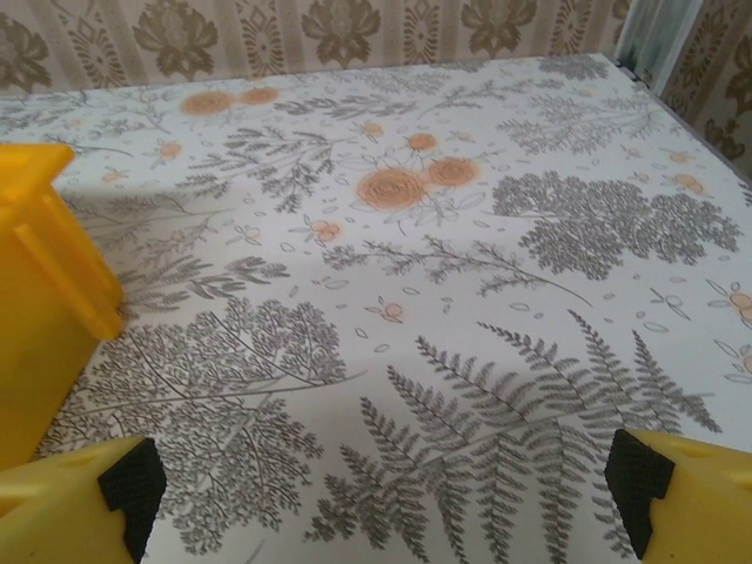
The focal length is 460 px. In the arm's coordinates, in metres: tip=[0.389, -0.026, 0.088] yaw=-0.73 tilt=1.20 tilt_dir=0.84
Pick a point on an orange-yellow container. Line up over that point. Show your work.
Orange-yellow container: at (61, 294)
Where the gripper would land: (390, 552)
Offset right in the picture ≈ -0.120 m
Offset up in the picture ≈ 0.079 m
Picture right, in the arm's axes = (cos(yaw), sin(yaw)) = (cos(-0.73), sin(-0.73)) = (0.745, -0.667)
Picture up, in the arm's axes = (-sin(yaw), cos(yaw)) = (0.667, 0.745)
Move = offset right × picture right + offset up × picture up = -0.120 × (0.745, -0.667) + 0.079 × (0.667, 0.745) = (-0.037, 0.139) m
Target = tip + move = (0.389, -0.026) + (-0.037, 0.139) = (0.352, 0.113) m
Length of the move = √((-0.037)² + 0.139²) = 0.144 m
Lined up before moving (within 0.02 m)? 0.144 ≥ 0.02, so no
